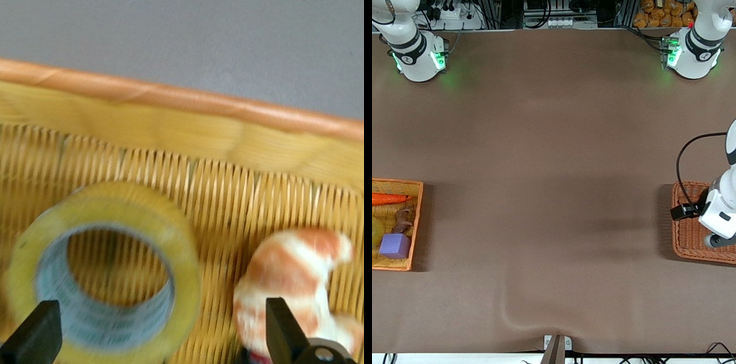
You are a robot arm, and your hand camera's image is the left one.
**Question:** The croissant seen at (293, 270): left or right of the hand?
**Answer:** Right.

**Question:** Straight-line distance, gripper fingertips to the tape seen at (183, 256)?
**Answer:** Roughly 3.6 cm.

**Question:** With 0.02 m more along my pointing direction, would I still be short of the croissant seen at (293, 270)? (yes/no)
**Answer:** Yes.

